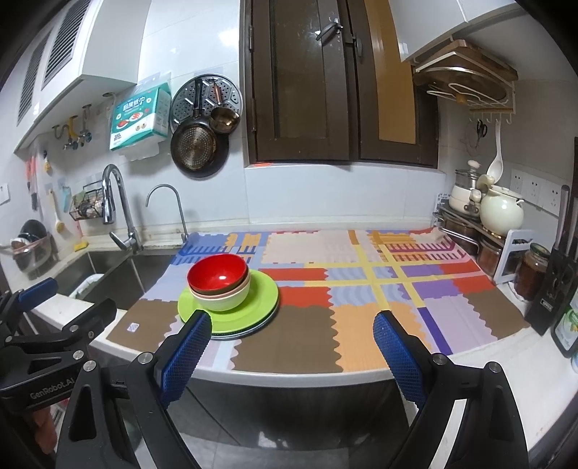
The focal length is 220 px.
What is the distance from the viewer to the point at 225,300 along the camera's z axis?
1.262ft

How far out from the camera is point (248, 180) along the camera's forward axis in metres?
0.739

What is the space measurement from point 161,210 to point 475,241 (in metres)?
1.162

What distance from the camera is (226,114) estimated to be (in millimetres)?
598

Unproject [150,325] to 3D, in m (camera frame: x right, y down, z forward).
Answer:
(-0.305, 0.165, 0.387)

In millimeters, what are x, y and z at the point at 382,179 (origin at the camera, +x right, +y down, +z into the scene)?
(320, -245, 720)

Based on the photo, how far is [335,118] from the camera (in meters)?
0.610

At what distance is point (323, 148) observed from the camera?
2.194 feet

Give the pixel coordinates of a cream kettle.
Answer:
(502,213)

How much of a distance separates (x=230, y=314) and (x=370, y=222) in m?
0.593

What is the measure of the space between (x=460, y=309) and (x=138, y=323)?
71.8 cm

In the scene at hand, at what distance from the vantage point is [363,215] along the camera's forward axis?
782 mm

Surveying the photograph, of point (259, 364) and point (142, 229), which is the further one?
point (142, 229)

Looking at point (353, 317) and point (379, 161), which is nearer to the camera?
point (353, 317)

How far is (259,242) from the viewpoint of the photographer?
73.9 cm

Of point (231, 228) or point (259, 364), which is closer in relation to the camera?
point (259, 364)

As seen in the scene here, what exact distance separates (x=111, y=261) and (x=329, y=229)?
103.6 centimetres

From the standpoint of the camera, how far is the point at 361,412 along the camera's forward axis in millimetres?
457
